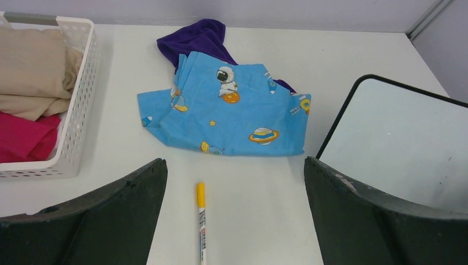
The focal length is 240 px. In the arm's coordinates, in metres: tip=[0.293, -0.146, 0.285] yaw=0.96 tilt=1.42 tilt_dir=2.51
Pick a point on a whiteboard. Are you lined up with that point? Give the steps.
Whiteboard: pixel (408, 161)
Spot straight below the gripper: (208, 231)
Offset right in the picture ≈ 0.294 m
Offset up in the picture ≈ 0.087 m
Picture right, in the arm's axes = (cos(yaw), sin(yaw)) = (cos(0.96), sin(0.96)) = (0.574, 0.819)
Picture up, in the arm's axes = (-sin(yaw), cos(yaw)) = (-0.819, 0.574)
Move = offset right × picture right + offset up × picture up = 0.294 × (0.574, 0.819) + 0.087 × (-0.819, 0.574) = (0.098, 0.291) m
Goal = tip + move = (0.293, -0.146) + (0.098, 0.291) = (0.391, 0.145) m
Length of the move = √(0.098² + 0.291²) = 0.307 m
Lined up (within 0.02 m)? 0.307 ≥ 0.02, so no
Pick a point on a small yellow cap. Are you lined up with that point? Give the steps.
Small yellow cap: pixel (200, 186)
Spot straight below the gripper: (208, 231)
Offset right in the picture ≈ -0.018 m
Offset up in the picture ≈ 0.069 m
Picture right, in the arm's axes = (cos(yaw), sin(yaw)) = (cos(0.96), sin(0.96)) = (0.574, 0.819)
Picture up, in the arm's axes = (-sin(yaw), cos(yaw)) = (-0.819, 0.574)
Move = offset right × picture right + offset up × picture up = -0.018 × (0.574, 0.819) + 0.069 × (-0.819, 0.574) = (-0.067, 0.025) m
Goal = tip + move = (0.293, -0.146) + (-0.067, 0.025) = (0.226, -0.121) m
Length of the move = √((-0.067)² + 0.025²) = 0.072 m
Lined up (within 0.02 m)? 0.072 ≥ 0.02, so no
